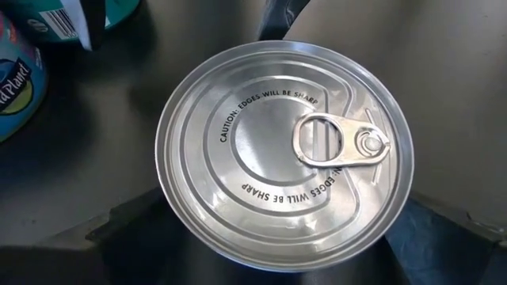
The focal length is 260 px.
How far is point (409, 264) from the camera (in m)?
0.08
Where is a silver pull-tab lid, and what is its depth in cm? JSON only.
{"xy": [285, 154], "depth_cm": 7.7}
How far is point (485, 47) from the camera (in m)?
0.14
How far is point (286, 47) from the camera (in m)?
0.09
